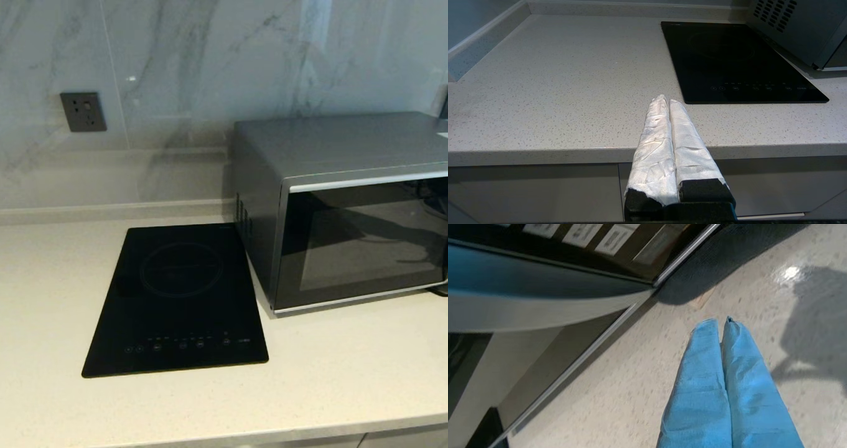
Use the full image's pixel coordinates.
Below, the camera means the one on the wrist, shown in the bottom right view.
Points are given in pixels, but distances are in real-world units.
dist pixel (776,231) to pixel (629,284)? 4.2 inches.
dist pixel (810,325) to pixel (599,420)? 9.2 inches.
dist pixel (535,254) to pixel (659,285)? 4.0 inches.
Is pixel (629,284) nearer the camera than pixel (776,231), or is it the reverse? Pixel (776,231).
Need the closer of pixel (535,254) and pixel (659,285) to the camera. Pixel (535,254).
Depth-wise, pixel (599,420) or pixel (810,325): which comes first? Pixel (810,325).
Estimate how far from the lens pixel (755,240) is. 7.9 inches.
